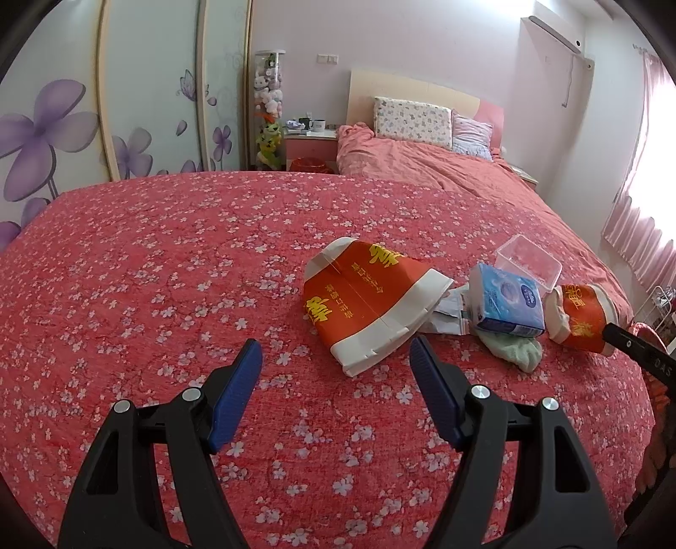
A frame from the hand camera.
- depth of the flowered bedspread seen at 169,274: 0.204 meters
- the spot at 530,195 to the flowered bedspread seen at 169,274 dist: 1.996 meters
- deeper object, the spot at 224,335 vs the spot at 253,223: The spot at 253,223
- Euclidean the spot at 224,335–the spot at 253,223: 0.150 meters
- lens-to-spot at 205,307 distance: 0.184 meters
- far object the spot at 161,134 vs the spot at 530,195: The spot at 530,195
